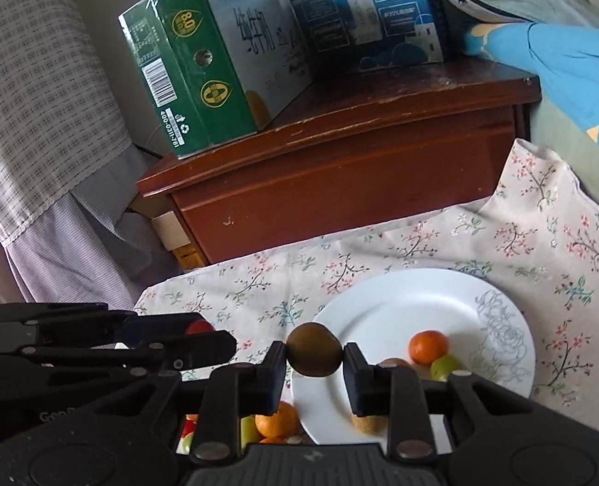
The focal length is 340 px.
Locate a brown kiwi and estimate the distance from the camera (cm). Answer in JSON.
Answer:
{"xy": [315, 356], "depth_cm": 13.6}

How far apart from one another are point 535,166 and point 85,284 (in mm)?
740

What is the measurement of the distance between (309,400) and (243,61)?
0.342 m

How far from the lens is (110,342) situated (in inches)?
6.92

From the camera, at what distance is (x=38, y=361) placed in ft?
0.362

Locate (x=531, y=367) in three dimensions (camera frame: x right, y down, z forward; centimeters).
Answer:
(17.4, 9.1, 20.2)

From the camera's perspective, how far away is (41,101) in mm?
451

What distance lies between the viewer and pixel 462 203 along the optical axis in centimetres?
38.8

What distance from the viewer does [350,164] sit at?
1.238ft

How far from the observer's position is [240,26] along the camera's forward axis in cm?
33.5

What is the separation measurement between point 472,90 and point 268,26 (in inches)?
11.41

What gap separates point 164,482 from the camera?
43 mm

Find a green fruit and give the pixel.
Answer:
[445,367]

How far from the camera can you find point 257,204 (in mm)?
420

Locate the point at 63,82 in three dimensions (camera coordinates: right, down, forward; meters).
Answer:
(-0.449, -0.315, 0.485)

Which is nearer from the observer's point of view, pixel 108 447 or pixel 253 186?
pixel 108 447

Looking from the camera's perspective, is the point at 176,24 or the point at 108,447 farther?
the point at 176,24

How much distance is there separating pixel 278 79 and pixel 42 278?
1.908ft

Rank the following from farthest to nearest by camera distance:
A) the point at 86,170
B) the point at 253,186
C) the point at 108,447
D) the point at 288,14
the point at 86,170, the point at 288,14, the point at 253,186, the point at 108,447
